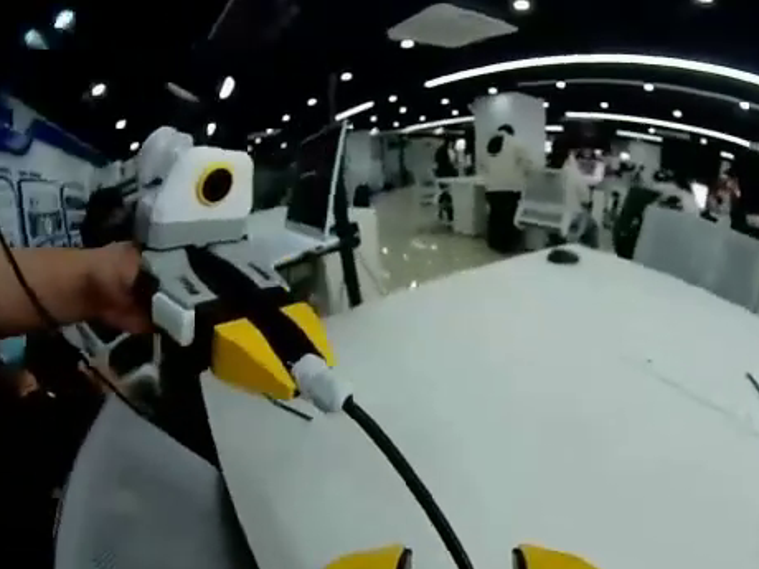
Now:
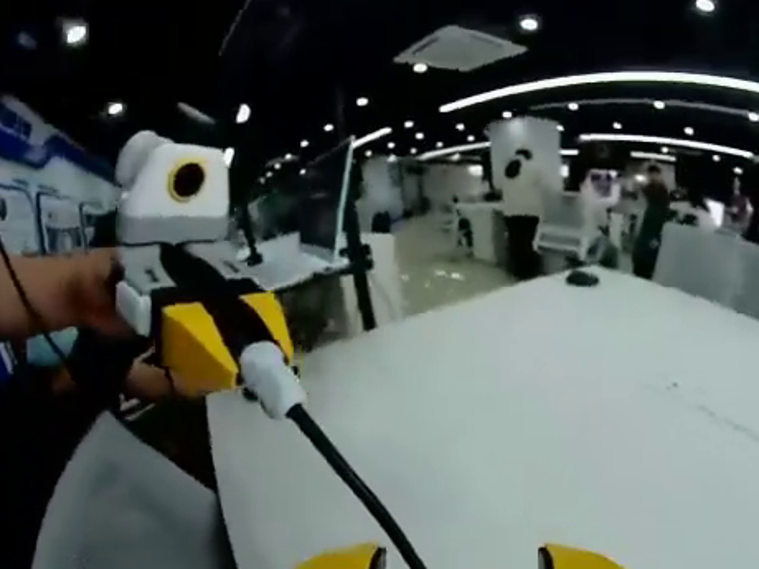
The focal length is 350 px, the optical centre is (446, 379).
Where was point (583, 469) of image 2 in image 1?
[562, 438]
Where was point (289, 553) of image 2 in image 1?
[294, 521]
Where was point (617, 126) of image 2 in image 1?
[605, 105]
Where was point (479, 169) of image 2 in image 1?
[462, 142]
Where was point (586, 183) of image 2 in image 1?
[570, 161]
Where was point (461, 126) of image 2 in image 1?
[445, 100]
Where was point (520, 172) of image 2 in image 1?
[503, 148]
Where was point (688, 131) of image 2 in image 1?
[677, 114]
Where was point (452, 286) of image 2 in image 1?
[431, 258]
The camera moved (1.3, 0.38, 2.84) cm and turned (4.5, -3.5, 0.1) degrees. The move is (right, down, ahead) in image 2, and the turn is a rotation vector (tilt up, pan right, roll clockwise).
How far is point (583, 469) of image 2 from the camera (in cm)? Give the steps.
In image 1: (562, 438)
Lens distortion: too large to triangulate
Depth by eye ≈ 34.6 cm
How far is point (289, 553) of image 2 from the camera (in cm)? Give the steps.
In image 1: (294, 521)
Lens distortion: too large to triangulate
Depth by eye ≈ 26.9 cm
